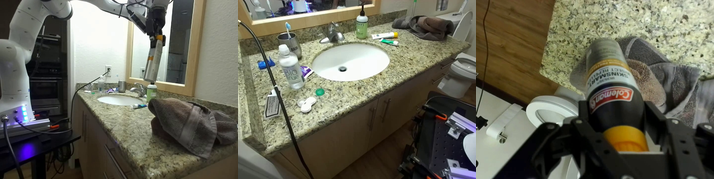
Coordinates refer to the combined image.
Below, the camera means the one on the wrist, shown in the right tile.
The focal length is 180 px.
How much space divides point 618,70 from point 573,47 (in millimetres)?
342

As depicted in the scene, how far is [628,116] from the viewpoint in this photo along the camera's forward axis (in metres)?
0.133

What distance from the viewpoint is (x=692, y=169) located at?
0.077 m

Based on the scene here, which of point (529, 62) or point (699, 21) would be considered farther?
point (529, 62)

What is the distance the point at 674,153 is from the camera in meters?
0.090

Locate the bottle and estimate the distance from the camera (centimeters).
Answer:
(609, 67), 17.3 centimeters

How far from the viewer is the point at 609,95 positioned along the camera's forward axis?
0.475ft

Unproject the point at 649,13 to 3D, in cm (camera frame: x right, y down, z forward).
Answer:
(11.5, -16.1, 39.7)

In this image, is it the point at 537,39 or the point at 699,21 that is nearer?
the point at 699,21

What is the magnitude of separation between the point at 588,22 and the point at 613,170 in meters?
0.417

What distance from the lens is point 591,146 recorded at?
0.300 feet

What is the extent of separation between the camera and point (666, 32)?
1.334 ft

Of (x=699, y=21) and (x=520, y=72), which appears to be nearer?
(x=699, y=21)

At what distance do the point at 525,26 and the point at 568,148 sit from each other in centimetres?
150.2

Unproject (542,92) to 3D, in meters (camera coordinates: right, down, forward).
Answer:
(-0.517, 0.026, 1.751)

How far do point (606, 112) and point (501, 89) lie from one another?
2.000m

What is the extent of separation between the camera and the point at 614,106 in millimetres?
137

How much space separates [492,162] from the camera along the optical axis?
1.355 m
